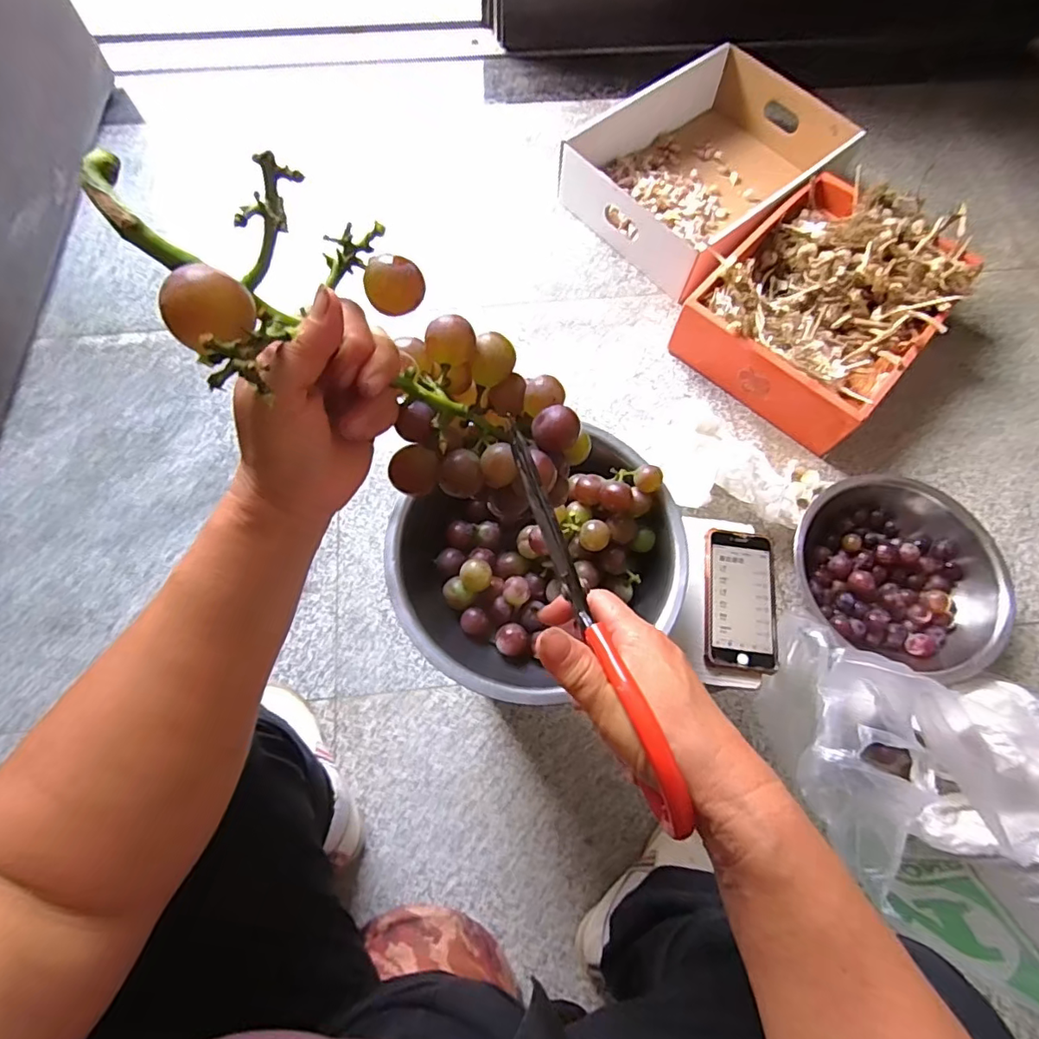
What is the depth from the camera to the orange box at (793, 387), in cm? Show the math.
Edges: (857, 186), (692, 370)
True span parallel to the image plane: about 38.2 cm
Span in pixels = sqrt((857 - 692)^2 + (370 - 186)^2) = 247 px
Focal length: about 540 px
Depth = focal length * true span / span in pixels = 540 * 38.2 / 247 = 83.5 cm
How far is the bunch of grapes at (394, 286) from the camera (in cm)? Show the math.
Edges: (80, 164), (567, 484)
True span parallel to the image plane: about 29.0 cm
Span in pixels = sqrt((567 - 80)^2 + (484 - 164)^2) = 583 px
Depth = focal length * true span / span in pixels = 540 * 29.0 / 583 = 26.9 cm
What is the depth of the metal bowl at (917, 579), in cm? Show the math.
Edges: (799, 579), (1011, 579)
True span parallel to the image plane: about 27.9 cm
Span in pixels = 1011 - 799 = 212 px
Depth = focal length * true span / span in pixels = 540 * 27.9 / 212 = 71.1 cm
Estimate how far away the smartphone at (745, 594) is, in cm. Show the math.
Edges: (741, 533), (741, 671)
True span parallel to the image plane: about 13.7 cm
Span in pixels = 671 - 533 = 138 px
Depth = focal length * true span / span in pixels = 540 * 13.7 / 138 = 53.6 cm
